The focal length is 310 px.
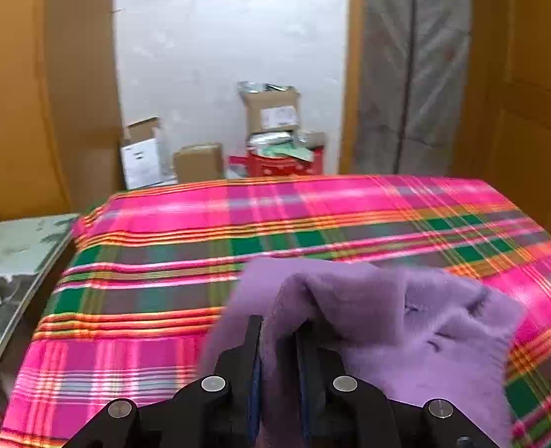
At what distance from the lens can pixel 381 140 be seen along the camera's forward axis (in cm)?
162.1

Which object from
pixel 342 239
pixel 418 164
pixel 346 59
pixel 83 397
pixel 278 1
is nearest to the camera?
pixel 83 397

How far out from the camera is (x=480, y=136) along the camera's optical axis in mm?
1352

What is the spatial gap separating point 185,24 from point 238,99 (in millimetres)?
403

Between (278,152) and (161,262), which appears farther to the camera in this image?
(278,152)

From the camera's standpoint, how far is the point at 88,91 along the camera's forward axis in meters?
0.829

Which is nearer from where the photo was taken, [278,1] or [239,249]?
[239,249]

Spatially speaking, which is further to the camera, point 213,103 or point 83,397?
point 213,103

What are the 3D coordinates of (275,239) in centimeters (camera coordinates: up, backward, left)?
(-1.9, -37.3, 0.1)

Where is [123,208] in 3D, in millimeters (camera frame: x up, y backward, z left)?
(27, -434, 235)

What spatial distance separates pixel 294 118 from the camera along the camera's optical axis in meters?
1.124

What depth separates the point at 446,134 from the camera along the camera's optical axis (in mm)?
1616

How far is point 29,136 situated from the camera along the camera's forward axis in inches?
24.29

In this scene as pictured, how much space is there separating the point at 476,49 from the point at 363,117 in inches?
32.64

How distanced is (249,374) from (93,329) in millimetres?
239

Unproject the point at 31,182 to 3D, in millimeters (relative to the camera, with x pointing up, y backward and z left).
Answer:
(134, -681, 715)

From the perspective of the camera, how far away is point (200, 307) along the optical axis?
0.277 meters

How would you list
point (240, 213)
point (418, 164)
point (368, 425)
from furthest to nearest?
1. point (418, 164)
2. point (240, 213)
3. point (368, 425)

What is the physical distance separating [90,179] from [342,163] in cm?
105.7

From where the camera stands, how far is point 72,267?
1.013 ft

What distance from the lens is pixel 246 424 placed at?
2.48 inches

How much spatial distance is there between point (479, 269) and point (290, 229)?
0.826ft

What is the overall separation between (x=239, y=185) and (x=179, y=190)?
0.101m
